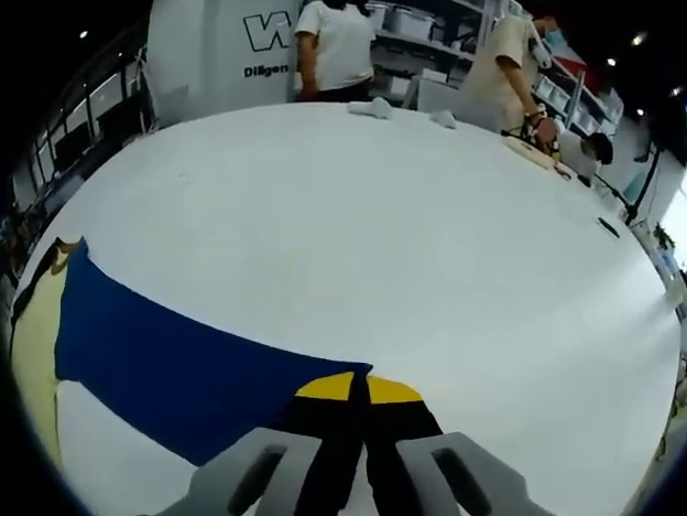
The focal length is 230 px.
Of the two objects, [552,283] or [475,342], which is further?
[552,283]

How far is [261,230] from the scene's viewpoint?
19.9cm

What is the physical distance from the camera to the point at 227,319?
13.7 centimetres

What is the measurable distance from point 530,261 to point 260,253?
269 millimetres

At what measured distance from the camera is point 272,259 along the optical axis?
0.18 meters

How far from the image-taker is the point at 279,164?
29.7 cm

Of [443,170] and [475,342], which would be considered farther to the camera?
[443,170]

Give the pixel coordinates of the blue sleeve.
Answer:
(178, 362)

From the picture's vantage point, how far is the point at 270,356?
0.400ft

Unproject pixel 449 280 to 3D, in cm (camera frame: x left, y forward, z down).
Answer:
(-8.4, 17.0, 1.7)

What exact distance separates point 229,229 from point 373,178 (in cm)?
18.0

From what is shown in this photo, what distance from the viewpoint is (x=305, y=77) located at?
0.91 m

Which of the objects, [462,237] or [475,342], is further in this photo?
[462,237]

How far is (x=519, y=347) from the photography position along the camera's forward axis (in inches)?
5.01

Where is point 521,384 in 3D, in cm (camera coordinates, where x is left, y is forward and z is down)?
(-12.2, 10.7, 8.6)

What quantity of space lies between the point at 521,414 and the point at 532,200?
0.38 m

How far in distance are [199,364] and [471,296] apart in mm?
198

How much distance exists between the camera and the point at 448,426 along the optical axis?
95mm
